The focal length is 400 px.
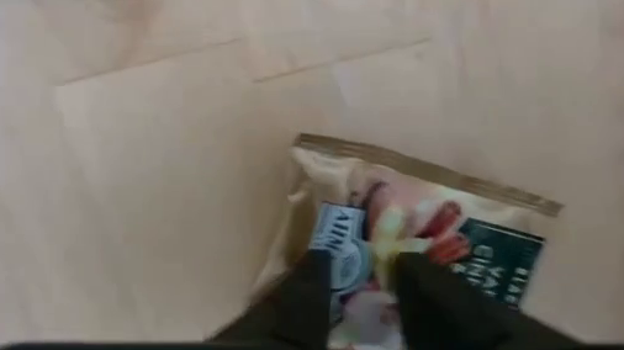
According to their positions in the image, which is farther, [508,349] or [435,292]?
[435,292]

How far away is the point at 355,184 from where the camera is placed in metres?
0.098

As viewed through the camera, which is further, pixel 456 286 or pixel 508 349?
pixel 456 286

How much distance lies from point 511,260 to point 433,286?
3.6 cm

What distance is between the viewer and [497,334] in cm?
5.9

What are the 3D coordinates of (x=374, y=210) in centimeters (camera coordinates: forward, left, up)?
(9.9, -1.6, -0.9)

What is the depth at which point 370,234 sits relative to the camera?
100 millimetres

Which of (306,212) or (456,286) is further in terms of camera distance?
(306,212)

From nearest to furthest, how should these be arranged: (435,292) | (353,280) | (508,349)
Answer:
(508,349), (435,292), (353,280)

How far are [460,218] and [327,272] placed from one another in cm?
3.9

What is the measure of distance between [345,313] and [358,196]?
3.0cm

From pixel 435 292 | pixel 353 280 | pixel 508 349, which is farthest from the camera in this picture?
pixel 353 280

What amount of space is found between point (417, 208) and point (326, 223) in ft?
0.077

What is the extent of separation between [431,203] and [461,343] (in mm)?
42

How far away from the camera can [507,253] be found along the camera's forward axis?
0.102 metres

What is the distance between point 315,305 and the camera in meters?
0.072

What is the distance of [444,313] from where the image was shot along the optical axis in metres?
0.070

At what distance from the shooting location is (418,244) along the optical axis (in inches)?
3.95

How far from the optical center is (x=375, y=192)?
3.90 inches

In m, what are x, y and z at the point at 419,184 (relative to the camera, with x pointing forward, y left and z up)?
(0.099, -0.027, -0.002)

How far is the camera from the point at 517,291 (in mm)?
102

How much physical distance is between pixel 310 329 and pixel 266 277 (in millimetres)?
36

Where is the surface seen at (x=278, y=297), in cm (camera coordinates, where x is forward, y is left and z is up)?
(7.2, 0.6, -2.2)
